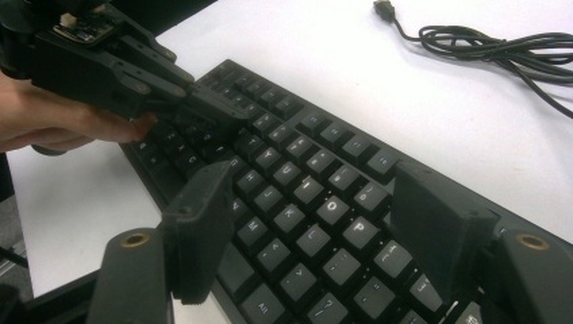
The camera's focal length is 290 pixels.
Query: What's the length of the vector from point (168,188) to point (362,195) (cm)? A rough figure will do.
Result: 13 cm
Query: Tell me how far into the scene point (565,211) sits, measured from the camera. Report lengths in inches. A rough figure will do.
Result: 6 in
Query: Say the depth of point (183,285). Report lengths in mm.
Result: 67 mm
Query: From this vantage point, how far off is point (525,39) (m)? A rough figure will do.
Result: 0.20 m
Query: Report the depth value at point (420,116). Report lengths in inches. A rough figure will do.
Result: 8 in
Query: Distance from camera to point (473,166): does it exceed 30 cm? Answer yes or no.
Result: no
